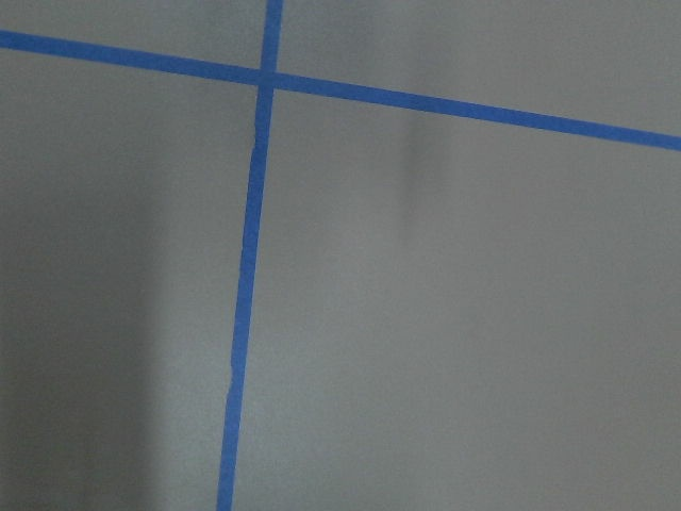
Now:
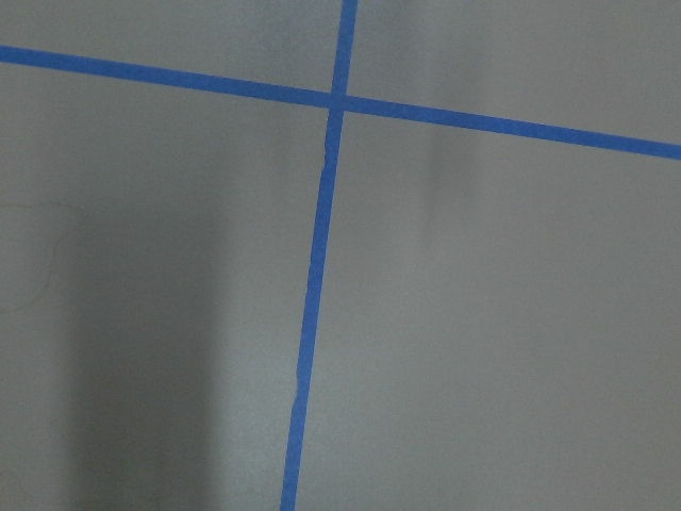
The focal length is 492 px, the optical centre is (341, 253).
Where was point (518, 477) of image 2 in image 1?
[458, 457]
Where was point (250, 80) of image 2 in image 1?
[173, 55]
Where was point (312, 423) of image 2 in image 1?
[248, 411]
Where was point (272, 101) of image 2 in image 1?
[198, 78]
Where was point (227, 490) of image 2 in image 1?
[160, 483]
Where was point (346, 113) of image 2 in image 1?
[276, 91]
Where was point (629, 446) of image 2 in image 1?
[565, 422]
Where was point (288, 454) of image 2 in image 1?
[224, 444]
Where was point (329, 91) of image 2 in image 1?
[258, 67]
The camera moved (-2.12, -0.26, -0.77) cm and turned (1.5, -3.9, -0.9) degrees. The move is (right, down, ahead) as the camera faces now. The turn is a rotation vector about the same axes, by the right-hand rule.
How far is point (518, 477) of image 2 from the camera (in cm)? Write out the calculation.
In image 1: (458, 457)
Lens distortion: small
Without the rotation = (458, 457) rotated by (-1.5, 3.9, 0.9) degrees = (492, 478)
Disparity in x = 492 - 518 = -26 px
Pixels from centre = 492 - 341 = 151 px
Depth = (focal length * move right - pixels from centre * move ahead) / disparity = (492 * (-2.12) - 151 * (-0.77)) / (-26) = (-1043.04 - (-116.27)) / (-26) = -926.77 / (-26) = 35.6 cm
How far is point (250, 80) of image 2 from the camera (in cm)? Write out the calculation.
In image 1: (173, 55)
Lens distortion: small
Without the rotation = (173, 55) rotated by (-1.5, 3.9, 0.9) degrees = (214, 71)
Disparity in x = 214 - 250 = -36 px
Pixels from centre = 214 - 341 = -127 px
Depth = (focal length * move right - pixels from centre * move ahead) / disparity = (492 * (-2.12) - (-127) * (-0.77)) / (-36) = (-1043.04 - 97.79) / (-36) = -1140.83 / (-36) = 31.7 cm
